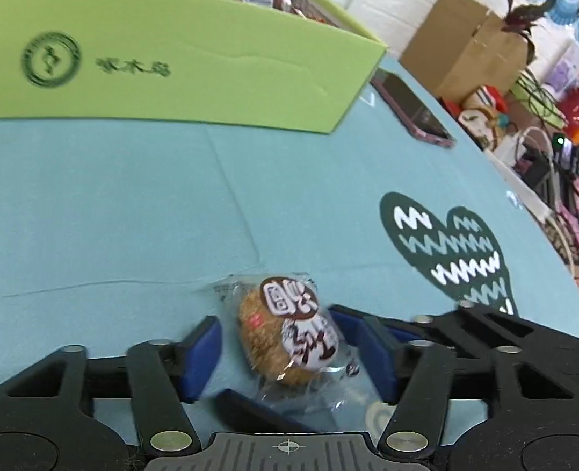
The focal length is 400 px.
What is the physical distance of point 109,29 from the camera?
0.183m

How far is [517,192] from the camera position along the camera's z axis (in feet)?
2.284

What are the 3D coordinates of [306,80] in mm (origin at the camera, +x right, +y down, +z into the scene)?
(12, -111, 272)

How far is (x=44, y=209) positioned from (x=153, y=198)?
0.060 m

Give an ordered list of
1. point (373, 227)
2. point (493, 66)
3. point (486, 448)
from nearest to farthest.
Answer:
point (486, 448)
point (373, 227)
point (493, 66)

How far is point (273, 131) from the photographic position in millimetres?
300

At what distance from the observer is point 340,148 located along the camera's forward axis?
1.082 feet

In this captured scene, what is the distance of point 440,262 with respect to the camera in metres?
0.285

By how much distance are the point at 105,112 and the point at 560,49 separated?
1456mm

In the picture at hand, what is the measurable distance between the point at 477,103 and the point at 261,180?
0.794m

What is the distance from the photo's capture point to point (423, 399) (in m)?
0.074

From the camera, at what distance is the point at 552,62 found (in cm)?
108.8

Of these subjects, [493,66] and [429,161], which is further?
[493,66]

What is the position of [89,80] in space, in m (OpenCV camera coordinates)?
(-0.118, -0.091, 0.202)

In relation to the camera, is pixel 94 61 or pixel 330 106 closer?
pixel 94 61

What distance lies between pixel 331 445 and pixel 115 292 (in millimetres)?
133

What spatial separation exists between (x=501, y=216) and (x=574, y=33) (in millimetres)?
1184

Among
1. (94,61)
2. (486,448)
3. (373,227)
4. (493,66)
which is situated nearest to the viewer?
(486,448)

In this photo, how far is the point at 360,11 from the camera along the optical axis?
76.8 centimetres

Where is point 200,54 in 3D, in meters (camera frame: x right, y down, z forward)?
(-0.054, -0.110, 0.222)

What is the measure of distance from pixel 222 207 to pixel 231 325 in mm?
74

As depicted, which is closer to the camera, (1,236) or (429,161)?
(1,236)

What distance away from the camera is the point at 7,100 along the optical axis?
0.182 m
